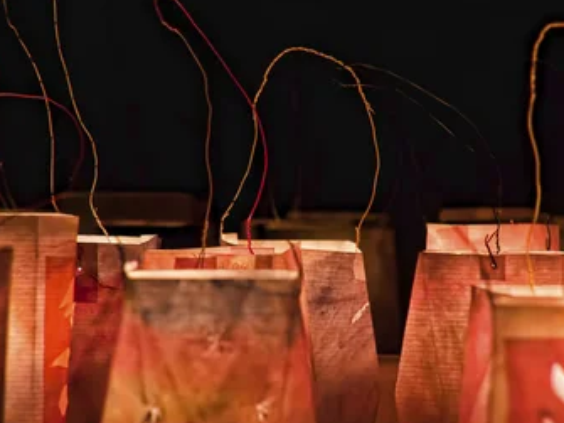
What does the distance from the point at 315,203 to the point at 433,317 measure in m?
1.91

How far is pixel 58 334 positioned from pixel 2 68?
198cm

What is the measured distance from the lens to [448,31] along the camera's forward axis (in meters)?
3.99

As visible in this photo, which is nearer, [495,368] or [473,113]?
[495,368]

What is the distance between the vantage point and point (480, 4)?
13.1 feet

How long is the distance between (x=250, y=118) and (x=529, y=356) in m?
2.51

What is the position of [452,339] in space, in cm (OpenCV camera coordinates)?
(34, 25, 225)

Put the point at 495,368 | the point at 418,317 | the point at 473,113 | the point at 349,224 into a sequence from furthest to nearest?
the point at 473,113 → the point at 349,224 → the point at 418,317 → the point at 495,368

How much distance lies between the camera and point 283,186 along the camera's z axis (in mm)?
4161

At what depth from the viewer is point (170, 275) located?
1.74 m

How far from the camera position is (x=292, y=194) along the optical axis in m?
4.15

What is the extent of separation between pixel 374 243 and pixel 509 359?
60.6 inches

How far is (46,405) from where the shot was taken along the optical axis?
2.29 m

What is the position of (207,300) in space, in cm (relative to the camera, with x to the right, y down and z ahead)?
(-11, 14, 173)

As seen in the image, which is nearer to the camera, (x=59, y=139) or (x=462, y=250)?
(x=462, y=250)

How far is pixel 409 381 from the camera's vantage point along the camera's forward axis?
2.32 meters

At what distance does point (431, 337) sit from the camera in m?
2.28

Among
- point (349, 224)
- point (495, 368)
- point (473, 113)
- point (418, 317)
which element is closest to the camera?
point (495, 368)

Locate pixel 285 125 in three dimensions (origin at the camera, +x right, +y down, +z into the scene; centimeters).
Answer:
(1, -31, 413)

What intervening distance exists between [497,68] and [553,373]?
2.46 meters

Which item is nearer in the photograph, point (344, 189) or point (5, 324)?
point (5, 324)

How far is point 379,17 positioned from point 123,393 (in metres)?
2.48

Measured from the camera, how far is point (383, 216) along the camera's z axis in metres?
3.59
